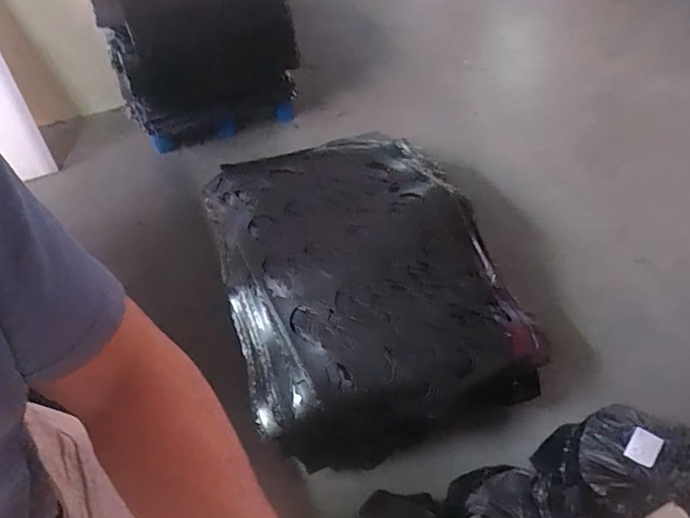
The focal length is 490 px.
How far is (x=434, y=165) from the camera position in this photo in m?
1.528

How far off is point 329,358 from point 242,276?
12.55 inches

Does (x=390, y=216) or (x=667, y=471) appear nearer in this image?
(x=667, y=471)

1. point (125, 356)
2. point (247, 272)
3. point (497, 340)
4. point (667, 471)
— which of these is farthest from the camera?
point (247, 272)

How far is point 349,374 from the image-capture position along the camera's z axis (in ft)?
3.538

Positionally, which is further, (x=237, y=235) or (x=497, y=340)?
(x=237, y=235)

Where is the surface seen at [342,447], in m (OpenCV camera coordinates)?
(-0.007, 0.428, 1.106)

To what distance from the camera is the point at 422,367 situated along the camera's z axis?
1.078 meters

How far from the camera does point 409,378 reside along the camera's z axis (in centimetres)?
106.2

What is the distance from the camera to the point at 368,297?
117.2 cm

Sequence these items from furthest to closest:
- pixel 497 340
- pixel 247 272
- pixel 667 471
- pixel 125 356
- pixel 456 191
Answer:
1. pixel 456 191
2. pixel 247 272
3. pixel 497 340
4. pixel 667 471
5. pixel 125 356

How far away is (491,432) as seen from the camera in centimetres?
120.6

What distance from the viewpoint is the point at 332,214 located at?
1.331 m

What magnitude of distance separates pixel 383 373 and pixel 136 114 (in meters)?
1.448

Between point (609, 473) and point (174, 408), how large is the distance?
3.144 feet

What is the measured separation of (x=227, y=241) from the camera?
1396 millimetres

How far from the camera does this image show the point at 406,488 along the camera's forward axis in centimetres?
113.3

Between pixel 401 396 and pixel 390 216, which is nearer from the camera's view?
pixel 401 396

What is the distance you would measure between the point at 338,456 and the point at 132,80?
149.7 centimetres

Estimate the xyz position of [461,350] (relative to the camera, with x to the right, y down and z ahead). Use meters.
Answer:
(0.265, 0.209, 1.109)

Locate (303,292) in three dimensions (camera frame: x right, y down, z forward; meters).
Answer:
(-0.101, 0.082, 1.182)

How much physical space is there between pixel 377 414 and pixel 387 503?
0.213m
